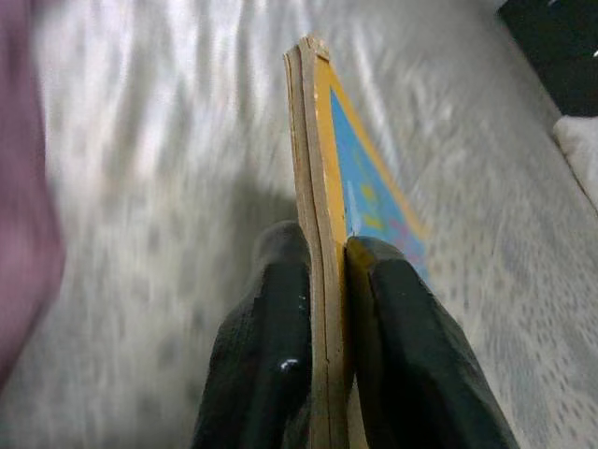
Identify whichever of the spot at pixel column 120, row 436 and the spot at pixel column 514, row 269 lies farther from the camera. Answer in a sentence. The spot at pixel column 514, row 269 lies farther out.
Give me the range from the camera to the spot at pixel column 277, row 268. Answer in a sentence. That's 0.073 m.
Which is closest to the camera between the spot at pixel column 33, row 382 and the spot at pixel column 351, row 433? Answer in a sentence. That's the spot at pixel column 351, row 433.
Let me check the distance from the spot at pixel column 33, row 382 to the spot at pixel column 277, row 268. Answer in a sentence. It's about 0.086 m.
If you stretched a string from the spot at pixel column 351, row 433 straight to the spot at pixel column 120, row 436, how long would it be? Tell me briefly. 0.076 m
